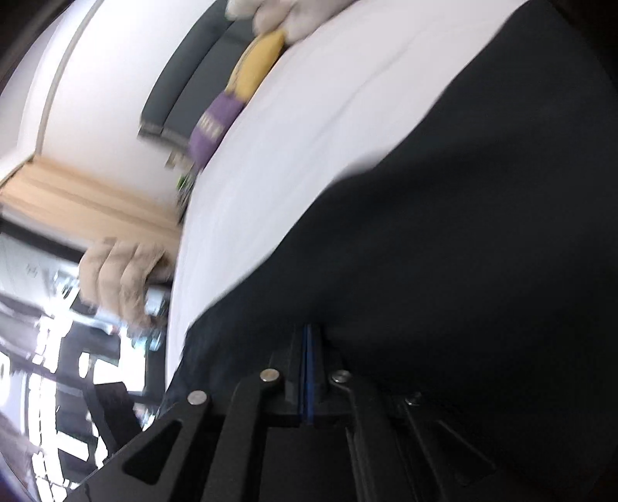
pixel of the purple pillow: (213,128)
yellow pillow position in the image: (259,66)
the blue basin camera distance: No blue basin in this image.
